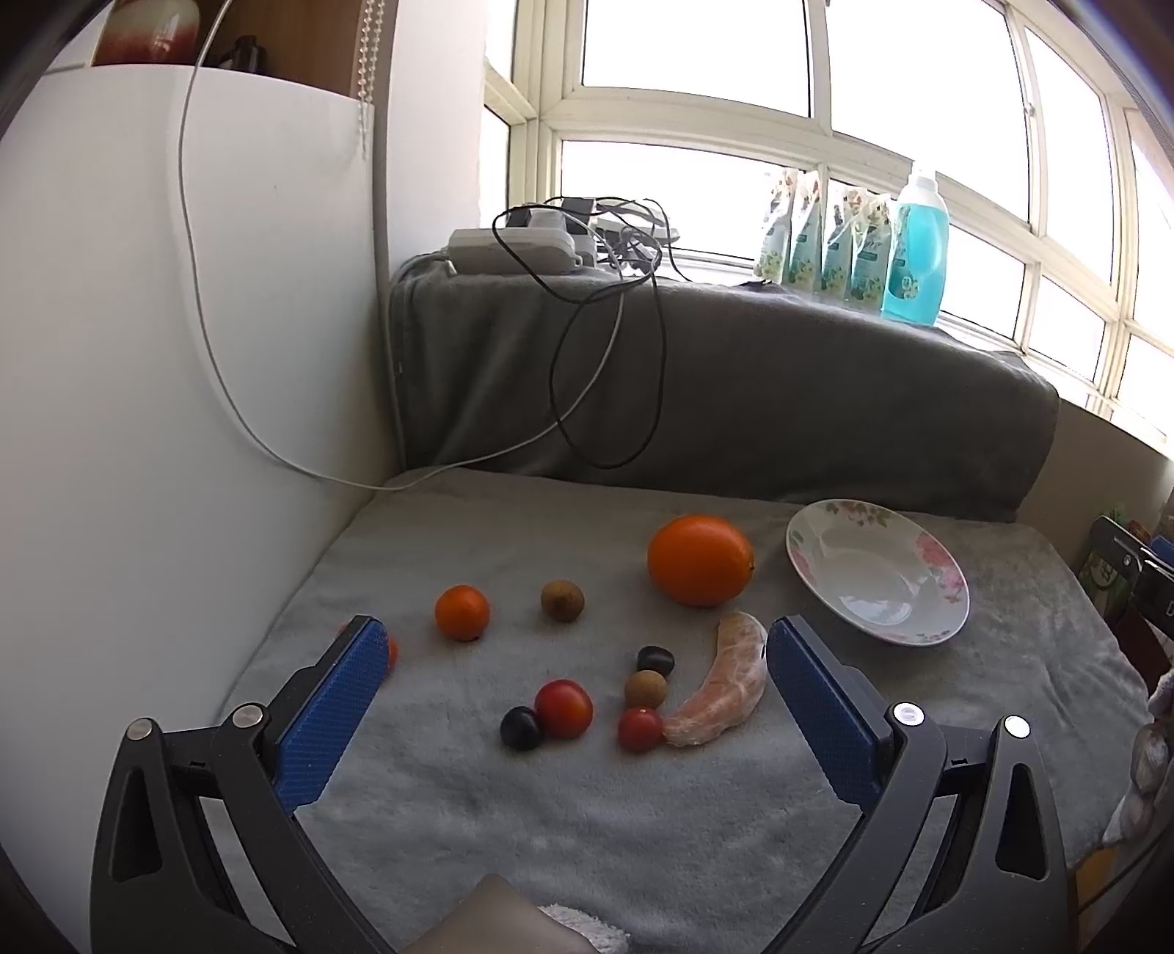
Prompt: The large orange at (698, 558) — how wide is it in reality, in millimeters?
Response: around 74 mm

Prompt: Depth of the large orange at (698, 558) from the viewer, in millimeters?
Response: around 290 mm

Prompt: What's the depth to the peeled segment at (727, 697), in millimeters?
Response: around 225 mm

